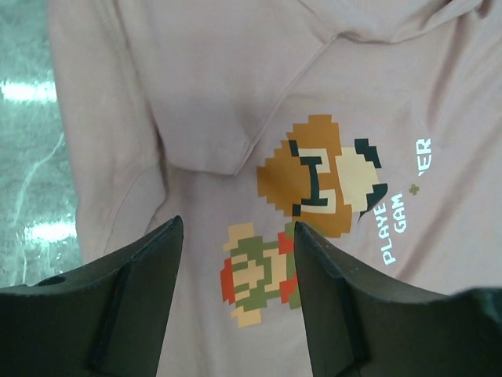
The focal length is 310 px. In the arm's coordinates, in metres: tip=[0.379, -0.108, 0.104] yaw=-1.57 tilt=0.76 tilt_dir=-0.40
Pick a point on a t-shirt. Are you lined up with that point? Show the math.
T-shirt: at (243, 118)
Spot straight below the gripper: (201, 191)
Offset right in the image: about 0.032 m
Offset up in the image: about 0.055 m
Image right, in the arm's axes = (cos(yaw), sin(yaw)) = (cos(-1.57), sin(-1.57)) = (0.001, -1.000)
Image up, in the arm's axes = (-sin(yaw), cos(yaw)) = (1.000, 0.001)
Move = offset right * image right + offset up * image up = 0.032 * (0.001, -1.000) + 0.055 * (1.000, 0.001) = (0.055, -0.032) m
Target = tip + move = (0.379, -0.108) + (0.055, -0.032) = (0.434, -0.140) m
Distance to move = sqrt(0.055^2 + (-0.032)^2) = 0.064 m
Lined up (within 0.02 m)? 0.064 >= 0.02, so no
